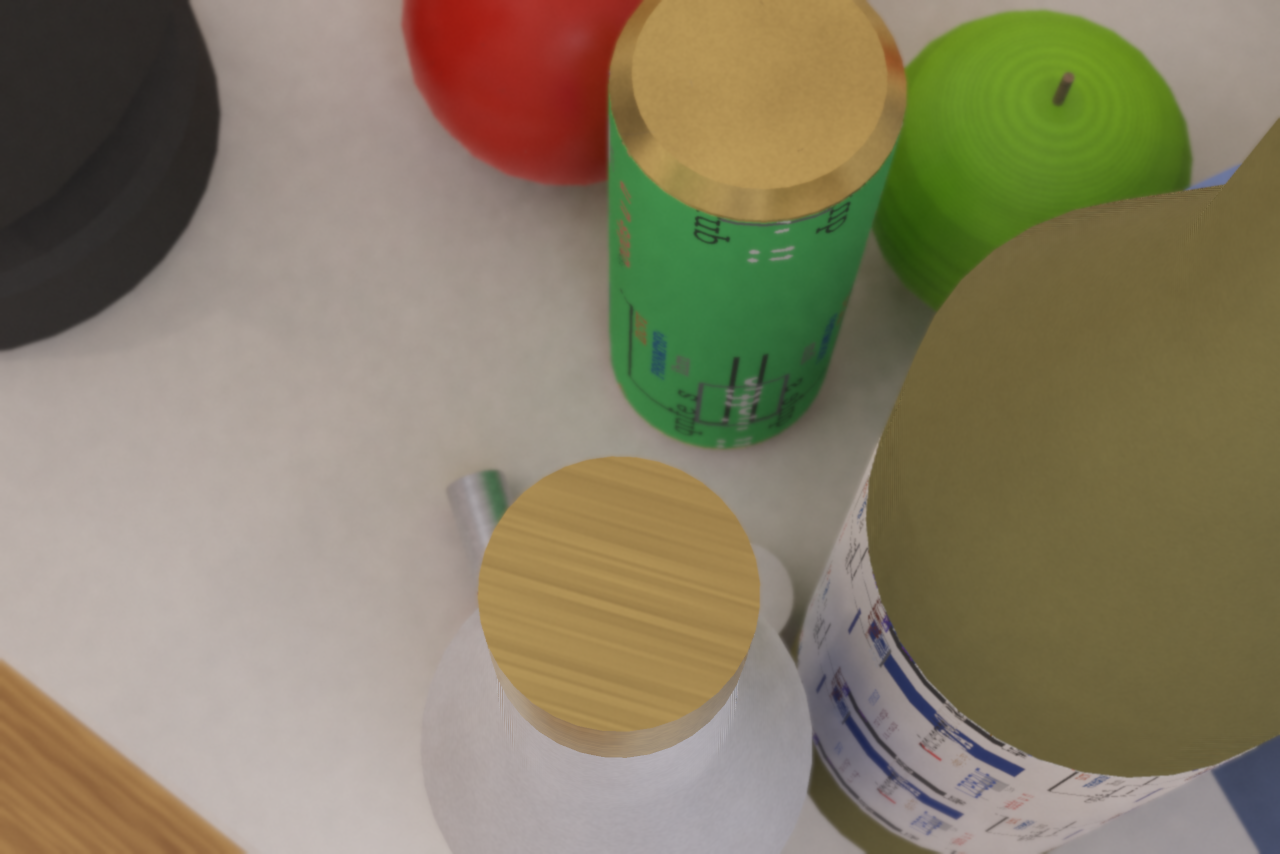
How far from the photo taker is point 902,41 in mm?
484

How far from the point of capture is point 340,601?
17.08 inches

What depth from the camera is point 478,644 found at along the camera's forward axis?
269 mm

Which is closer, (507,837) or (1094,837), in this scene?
(507,837)

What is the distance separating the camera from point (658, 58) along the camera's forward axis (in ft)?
1.08

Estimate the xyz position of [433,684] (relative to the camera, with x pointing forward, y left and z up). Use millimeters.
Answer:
(286, 32, -39)

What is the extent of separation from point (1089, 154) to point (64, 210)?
0.751ft

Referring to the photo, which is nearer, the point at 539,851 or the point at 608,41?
the point at 539,851

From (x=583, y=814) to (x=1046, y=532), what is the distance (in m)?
0.07

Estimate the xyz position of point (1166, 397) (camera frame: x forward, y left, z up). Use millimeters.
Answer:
(205, -58, 3)

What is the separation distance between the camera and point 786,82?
32.8cm

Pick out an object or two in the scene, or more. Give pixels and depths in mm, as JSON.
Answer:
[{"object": "bottle", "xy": [617, 680], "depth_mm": 195}]

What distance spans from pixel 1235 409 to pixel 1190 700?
5.1cm

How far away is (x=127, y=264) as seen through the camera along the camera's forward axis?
444 millimetres

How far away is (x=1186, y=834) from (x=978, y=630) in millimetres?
203

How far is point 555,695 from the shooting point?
0.639ft

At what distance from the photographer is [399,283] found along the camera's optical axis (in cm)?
46.0

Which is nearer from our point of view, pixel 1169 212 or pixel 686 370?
pixel 1169 212
